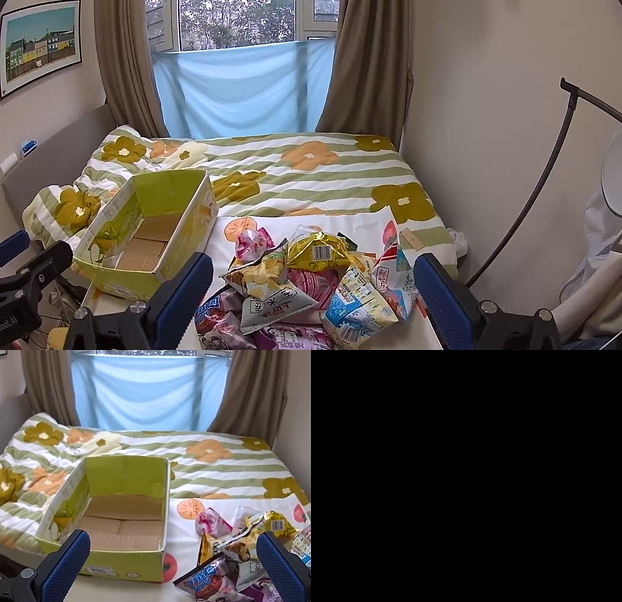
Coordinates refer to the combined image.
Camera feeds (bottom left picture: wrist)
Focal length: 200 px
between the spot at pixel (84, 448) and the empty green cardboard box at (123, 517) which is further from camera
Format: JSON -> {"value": "spot at pixel (84, 448)"}
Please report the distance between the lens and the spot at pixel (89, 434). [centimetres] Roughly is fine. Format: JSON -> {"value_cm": 146}
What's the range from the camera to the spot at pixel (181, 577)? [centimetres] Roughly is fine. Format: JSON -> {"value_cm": 37}
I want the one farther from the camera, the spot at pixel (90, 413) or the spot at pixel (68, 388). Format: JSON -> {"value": "spot at pixel (90, 413)"}
